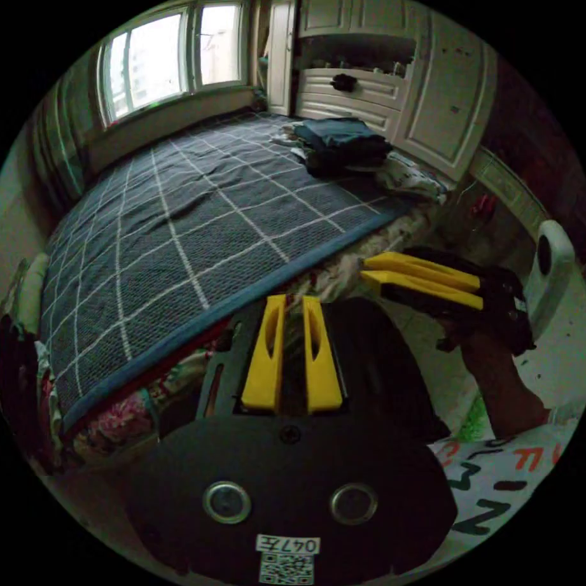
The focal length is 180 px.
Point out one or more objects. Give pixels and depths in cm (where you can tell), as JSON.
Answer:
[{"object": "white cabinets", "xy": [431, 102]}, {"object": "bed", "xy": [177, 229], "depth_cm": 53.5}]

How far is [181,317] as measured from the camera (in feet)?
1.21

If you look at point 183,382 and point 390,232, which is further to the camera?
point 390,232

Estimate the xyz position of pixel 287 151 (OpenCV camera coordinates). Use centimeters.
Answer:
(-3.7, -89.5, 93.8)

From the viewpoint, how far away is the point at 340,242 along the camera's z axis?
1.763 ft

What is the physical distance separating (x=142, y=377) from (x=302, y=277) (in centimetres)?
46.3

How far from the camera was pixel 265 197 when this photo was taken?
0.66 metres

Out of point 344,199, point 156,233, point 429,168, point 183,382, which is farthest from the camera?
point 429,168

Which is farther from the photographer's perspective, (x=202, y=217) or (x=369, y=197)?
(x=369, y=197)

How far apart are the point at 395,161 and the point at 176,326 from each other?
48.63 inches

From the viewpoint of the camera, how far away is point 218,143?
3.577 ft

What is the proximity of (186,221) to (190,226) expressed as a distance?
0.05 meters

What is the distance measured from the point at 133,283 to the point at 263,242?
1.363 ft

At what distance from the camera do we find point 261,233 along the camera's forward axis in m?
0.53

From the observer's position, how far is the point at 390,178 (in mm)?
722

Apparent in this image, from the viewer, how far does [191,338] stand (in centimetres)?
34.6

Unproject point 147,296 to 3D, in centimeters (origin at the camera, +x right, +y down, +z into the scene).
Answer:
(-39.0, 0.7, 38.8)

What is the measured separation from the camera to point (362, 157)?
0.70 meters
